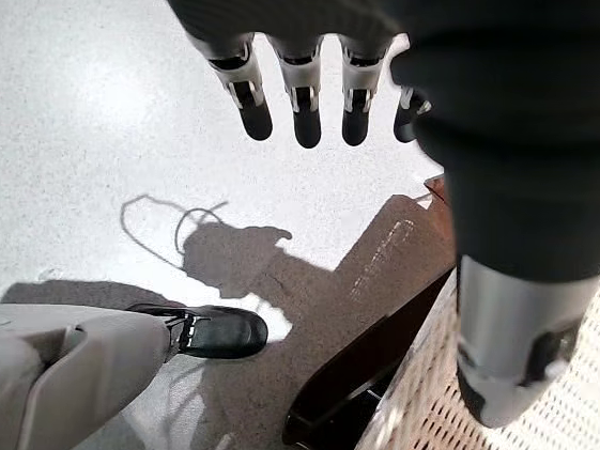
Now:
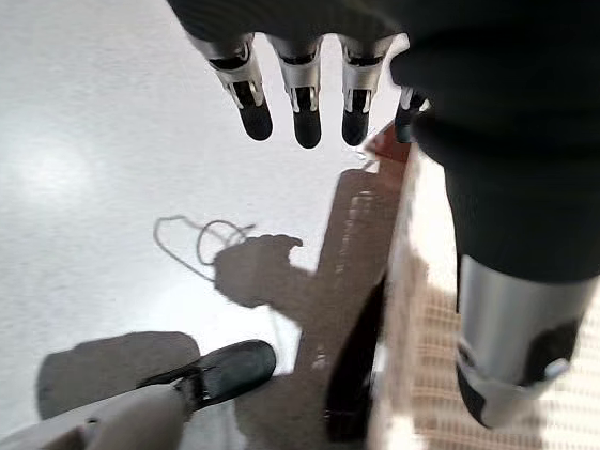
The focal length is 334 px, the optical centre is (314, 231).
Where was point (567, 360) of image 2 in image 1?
on the gripper
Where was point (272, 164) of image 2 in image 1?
[335, 159]
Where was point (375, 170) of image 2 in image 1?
[426, 206]
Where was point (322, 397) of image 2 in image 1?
[291, 396]
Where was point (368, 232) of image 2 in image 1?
[397, 260]
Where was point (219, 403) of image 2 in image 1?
[197, 357]
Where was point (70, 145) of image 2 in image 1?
[167, 67]
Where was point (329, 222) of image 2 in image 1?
[365, 235]
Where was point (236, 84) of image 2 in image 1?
on the gripper
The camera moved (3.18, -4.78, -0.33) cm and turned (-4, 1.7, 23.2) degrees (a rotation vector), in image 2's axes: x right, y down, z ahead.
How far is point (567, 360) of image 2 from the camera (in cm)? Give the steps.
Same point in image 1: it moves with the camera, so can't triangulate
Estimated depth ≈ 7.3 cm
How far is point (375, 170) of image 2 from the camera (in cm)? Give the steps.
Same point in image 1: (426, 206)
Lens distortion: small
Corrected for the turn = (426, 206) rotated by (4, -1.7, -23.2) degrees = (393, 143)
Parallax in y = 143 - 170 = -27 px
Pixels from centre = 143 - 231 = -88 px
Depth = (focal length · move down - pixels from centre · move ahead) / parallax = (334 · (-4.78) - (-88) · (-0.33)) / (-27) = (-1596.52 - 29.04) / (-27) = -1625.56 / (-27) = 60.2 cm
